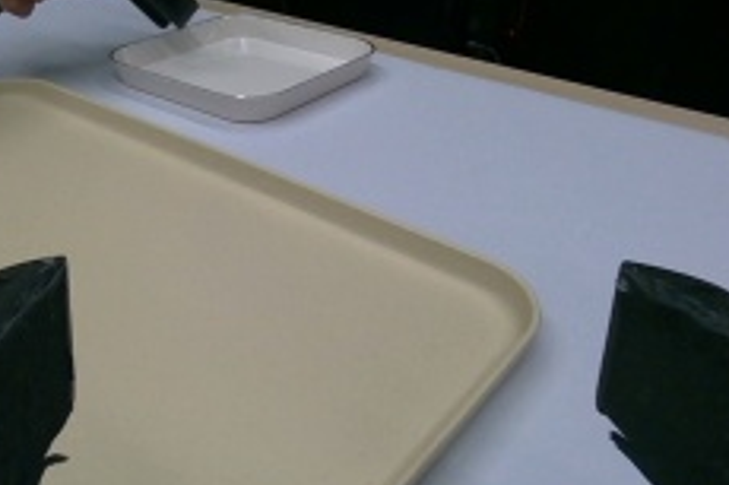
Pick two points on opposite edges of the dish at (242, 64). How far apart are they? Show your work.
Real size: about 17.8 cm
Edge pixels: (115, 69), (366, 69)
Apparent size = 366 - 115 = 251 px
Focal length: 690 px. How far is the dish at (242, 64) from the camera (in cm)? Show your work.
Depth = focal length * real size / apparent size = 690 * 17.8 / 251 = 48.9 cm
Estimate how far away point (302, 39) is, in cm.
55.2
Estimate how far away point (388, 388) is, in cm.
23.9
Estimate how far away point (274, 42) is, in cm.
56.8
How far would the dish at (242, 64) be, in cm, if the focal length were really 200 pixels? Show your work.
Depth = focal length * real size / apparent size = 200 * 17.8 / 251 = 14.2 cm
